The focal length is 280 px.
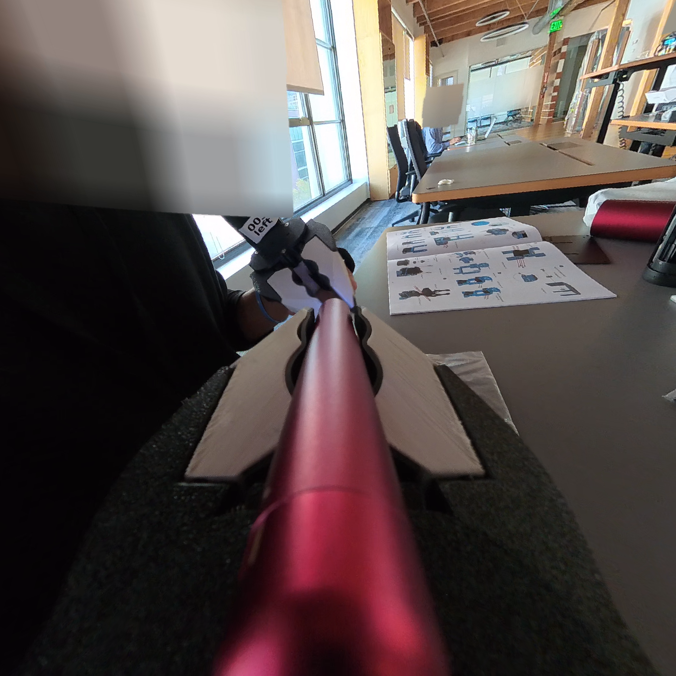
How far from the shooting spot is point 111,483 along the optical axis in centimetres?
23.5

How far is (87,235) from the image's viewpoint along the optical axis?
23.3 cm

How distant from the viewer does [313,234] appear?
0.28 metres

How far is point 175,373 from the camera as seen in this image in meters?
0.30

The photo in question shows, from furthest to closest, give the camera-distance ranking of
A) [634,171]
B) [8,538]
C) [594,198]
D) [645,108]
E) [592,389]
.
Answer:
[645,108]
[634,171]
[594,198]
[592,389]
[8,538]

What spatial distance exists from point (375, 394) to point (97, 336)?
0.26m

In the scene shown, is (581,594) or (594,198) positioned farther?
(594,198)

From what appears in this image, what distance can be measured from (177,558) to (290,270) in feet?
0.79

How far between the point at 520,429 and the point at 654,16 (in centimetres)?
755.2

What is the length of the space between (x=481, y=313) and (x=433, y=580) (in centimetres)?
38.7

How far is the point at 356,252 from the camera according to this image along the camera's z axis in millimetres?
2906

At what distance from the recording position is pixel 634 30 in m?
4.44

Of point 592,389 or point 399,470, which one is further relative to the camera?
point 592,389

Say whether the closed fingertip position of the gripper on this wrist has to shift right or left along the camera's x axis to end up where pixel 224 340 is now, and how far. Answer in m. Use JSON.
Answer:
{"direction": "left", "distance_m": 0.150}

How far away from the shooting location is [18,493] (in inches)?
7.28

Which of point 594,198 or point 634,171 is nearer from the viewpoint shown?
point 594,198

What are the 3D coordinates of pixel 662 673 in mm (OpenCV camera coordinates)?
(148, 153, 129)

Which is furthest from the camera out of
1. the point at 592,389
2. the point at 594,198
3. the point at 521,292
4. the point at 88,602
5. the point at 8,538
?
the point at 594,198

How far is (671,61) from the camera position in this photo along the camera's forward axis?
2478 mm

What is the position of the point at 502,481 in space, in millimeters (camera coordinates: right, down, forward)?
(35, 31, 61)

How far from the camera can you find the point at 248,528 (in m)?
0.05

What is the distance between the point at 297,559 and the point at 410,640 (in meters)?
0.02

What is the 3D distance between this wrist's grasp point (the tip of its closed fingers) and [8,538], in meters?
0.26

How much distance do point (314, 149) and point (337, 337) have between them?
4.12 meters

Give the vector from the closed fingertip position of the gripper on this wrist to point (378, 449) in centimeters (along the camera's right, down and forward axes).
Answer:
(0.9, 3.8, -9.5)

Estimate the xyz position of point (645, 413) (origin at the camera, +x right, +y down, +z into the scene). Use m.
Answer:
(0.249, 0.061, 0.229)

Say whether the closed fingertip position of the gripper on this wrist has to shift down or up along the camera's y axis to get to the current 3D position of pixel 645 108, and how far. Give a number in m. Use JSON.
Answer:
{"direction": "up", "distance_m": 2.036}
